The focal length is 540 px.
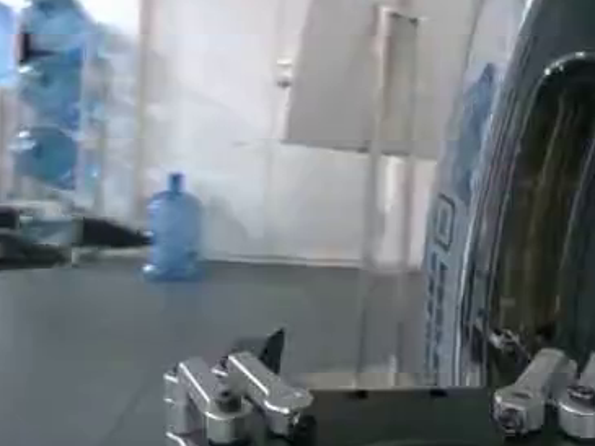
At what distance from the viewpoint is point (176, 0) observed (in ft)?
5.325

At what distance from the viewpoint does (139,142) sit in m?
1.656

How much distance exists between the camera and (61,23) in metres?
1.544

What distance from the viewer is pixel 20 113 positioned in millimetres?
1551

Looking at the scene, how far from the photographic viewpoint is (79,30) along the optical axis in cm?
156.4

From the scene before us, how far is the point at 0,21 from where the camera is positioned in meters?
1.525

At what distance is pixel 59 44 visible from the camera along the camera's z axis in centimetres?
154.8
